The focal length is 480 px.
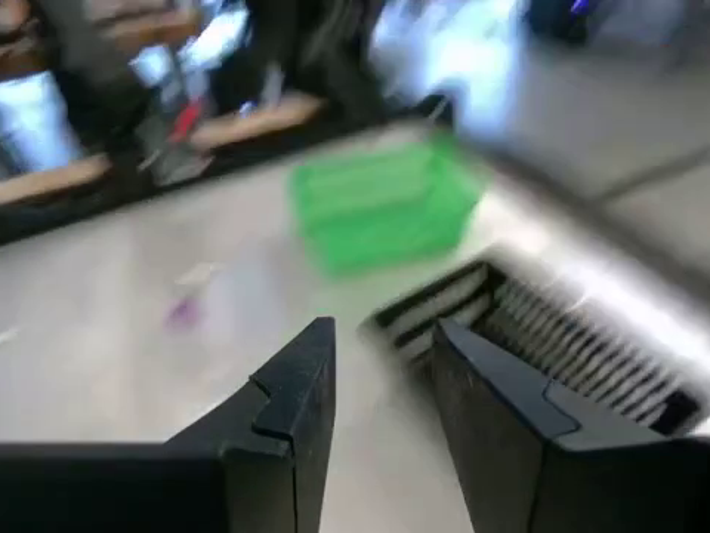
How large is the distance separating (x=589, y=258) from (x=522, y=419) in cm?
37.6

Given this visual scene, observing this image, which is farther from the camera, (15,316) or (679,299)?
(15,316)

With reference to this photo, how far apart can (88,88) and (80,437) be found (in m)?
0.33

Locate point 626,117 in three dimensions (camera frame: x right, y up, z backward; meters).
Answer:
(1.362, 0.746, -2.402)

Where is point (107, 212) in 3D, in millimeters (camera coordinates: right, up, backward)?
(-284, 62, -545)

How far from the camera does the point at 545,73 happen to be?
2.96 metres

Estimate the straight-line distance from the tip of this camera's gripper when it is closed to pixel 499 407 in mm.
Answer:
39

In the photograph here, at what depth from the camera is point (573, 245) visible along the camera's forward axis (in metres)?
0.41

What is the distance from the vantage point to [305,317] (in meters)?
0.38

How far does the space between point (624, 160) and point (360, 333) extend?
2166 millimetres

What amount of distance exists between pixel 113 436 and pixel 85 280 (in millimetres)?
194

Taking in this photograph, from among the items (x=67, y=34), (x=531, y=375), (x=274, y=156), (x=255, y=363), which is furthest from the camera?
(x=274, y=156)

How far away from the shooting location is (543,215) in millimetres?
452

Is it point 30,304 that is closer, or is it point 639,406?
point 639,406

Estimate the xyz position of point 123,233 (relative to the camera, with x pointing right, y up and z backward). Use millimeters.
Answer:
(-247, 36, -508)

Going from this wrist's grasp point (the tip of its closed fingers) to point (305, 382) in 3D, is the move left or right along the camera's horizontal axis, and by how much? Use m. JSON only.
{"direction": "left", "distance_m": 0.017}

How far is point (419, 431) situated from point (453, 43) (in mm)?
3792

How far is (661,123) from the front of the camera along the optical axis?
2.32 meters

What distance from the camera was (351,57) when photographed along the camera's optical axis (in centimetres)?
35.9

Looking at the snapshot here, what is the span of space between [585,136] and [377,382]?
2349 mm

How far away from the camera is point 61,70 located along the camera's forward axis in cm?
45.7

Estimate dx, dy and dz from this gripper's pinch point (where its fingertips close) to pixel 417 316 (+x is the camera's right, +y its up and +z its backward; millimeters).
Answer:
(32, -15, -206)

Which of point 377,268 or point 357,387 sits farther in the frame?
point 377,268

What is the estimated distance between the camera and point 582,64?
2.99 meters

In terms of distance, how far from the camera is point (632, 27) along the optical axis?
326.6 centimetres

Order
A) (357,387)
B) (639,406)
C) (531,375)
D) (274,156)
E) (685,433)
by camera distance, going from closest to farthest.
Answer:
(531,375)
(685,433)
(639,406)
(357,387)
(274,156)

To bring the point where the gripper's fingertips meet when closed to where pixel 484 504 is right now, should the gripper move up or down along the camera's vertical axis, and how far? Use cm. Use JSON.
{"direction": "down", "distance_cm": 2.2}
